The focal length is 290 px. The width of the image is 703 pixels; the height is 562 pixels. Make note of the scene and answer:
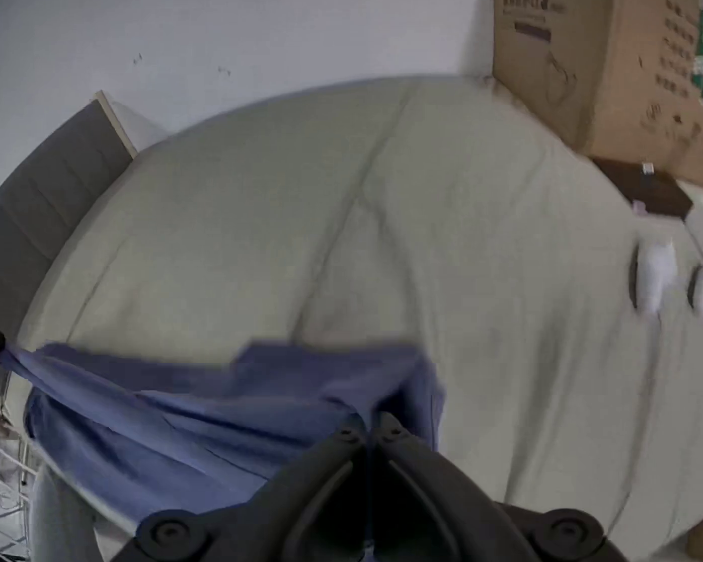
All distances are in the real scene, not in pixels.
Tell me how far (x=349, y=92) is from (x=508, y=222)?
0.67 m

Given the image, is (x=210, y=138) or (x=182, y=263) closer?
(x=182, y=263)

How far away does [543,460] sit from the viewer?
0.16 m

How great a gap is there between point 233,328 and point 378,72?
94.8 cm

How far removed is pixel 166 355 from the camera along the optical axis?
292 millimetres

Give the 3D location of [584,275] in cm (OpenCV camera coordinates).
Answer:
(26.0, -1.1, 25.0)

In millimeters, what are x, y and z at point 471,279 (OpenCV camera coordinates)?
(122, -3, 275)

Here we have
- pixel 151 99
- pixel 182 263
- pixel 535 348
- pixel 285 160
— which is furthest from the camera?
pixel 151 99

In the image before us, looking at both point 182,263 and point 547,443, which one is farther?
point 182,263

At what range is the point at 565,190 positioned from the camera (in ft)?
1.11

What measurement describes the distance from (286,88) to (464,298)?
992 mm

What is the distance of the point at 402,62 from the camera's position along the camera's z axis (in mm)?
776

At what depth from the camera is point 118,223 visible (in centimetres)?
56.2

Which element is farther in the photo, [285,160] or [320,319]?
[285,160]

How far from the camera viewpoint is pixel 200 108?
90.6 centimetres

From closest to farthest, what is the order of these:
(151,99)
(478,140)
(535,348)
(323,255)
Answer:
(535,348)
(323,255)
(478,140)
(151,99)

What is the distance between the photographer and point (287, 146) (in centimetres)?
55.0

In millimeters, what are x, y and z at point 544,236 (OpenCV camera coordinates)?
(232, -57, 292)

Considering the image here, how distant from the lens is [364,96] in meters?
0.68

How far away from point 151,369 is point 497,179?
530 millimetres

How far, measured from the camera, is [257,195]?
448 mm

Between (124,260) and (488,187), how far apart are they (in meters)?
0.64

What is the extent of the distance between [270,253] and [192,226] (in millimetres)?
203
